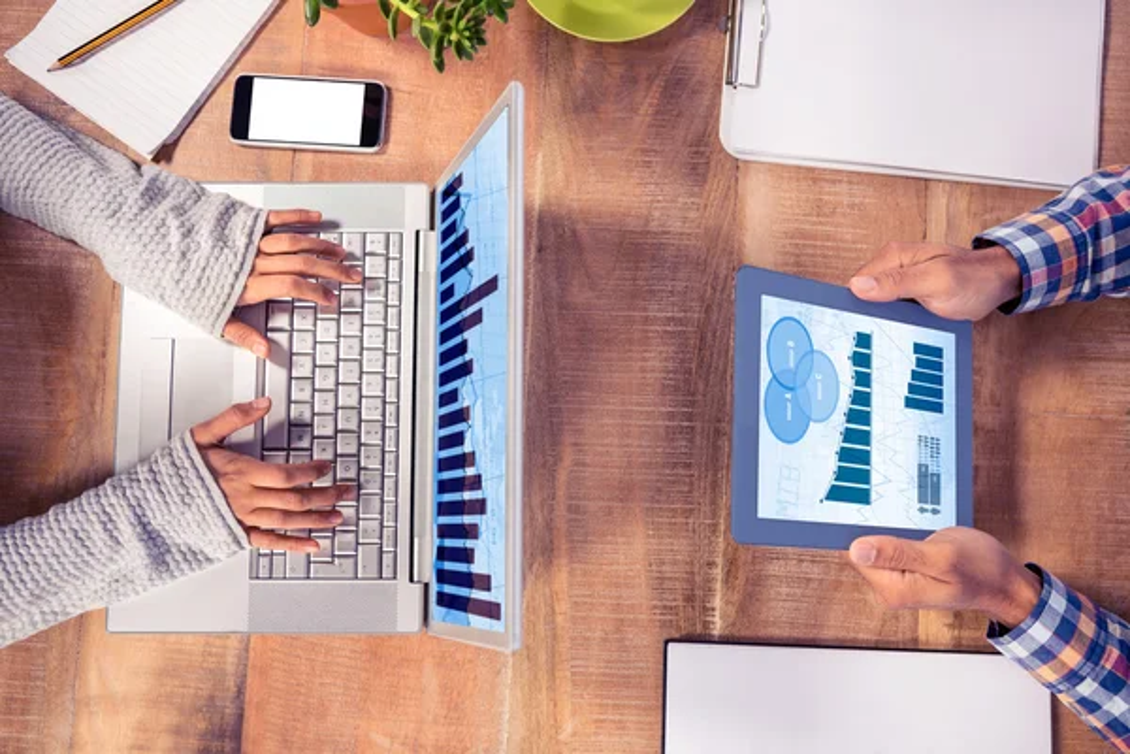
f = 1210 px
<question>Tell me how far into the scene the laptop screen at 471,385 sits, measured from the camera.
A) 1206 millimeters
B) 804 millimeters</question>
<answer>B)</answer>
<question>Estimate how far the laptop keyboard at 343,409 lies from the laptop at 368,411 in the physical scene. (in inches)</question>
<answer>0.7 inches</answer>
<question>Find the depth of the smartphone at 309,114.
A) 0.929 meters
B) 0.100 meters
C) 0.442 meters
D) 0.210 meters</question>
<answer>A)</answer>
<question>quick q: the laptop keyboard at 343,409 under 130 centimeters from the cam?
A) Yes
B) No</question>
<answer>A)</answer>
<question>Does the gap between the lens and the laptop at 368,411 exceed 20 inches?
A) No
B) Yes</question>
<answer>B)</answer>
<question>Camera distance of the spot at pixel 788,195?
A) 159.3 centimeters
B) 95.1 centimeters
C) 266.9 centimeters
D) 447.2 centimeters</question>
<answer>B)</answer>
